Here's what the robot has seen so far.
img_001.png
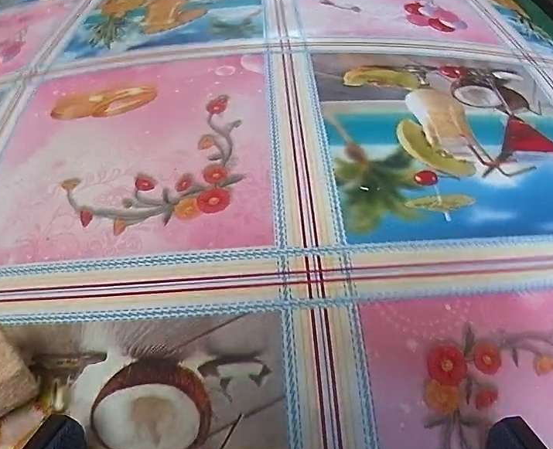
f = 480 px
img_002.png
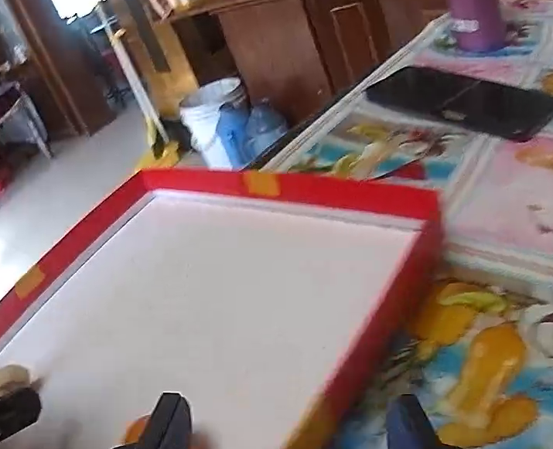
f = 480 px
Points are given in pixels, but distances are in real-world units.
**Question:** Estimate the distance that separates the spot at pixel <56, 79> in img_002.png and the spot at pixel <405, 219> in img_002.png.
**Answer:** 372.1 centimetres

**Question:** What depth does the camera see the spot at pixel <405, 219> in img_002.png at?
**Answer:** 25.2 centimetres

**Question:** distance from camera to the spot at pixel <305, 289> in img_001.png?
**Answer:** 13.9 centimetres

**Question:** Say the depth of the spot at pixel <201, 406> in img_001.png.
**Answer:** 11.5 centimetres

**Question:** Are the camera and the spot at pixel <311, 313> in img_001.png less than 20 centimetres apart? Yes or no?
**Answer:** yes

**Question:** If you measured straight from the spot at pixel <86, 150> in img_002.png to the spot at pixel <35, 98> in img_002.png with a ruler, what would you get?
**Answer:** 87.9 centimetres

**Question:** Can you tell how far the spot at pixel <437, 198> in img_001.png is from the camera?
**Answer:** 16.3 centimetres

